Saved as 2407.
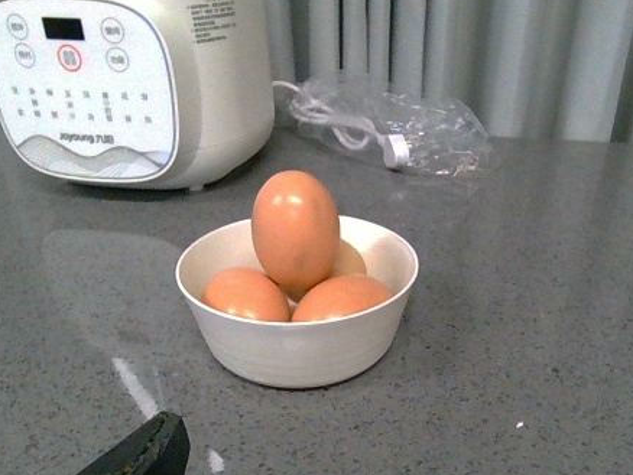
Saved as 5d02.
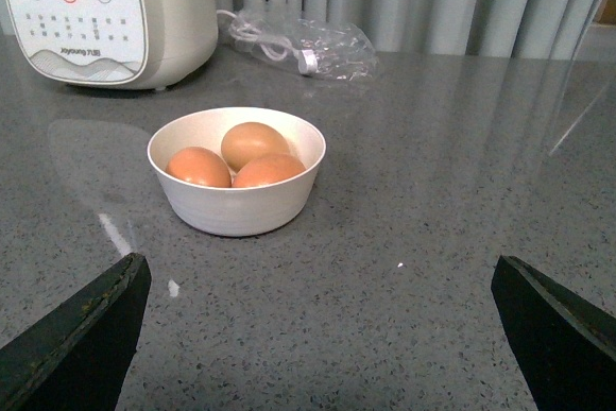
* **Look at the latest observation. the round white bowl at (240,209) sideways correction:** Left 3 cm
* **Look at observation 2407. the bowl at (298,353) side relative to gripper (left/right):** Left
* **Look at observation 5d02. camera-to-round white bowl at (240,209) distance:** 25 cm
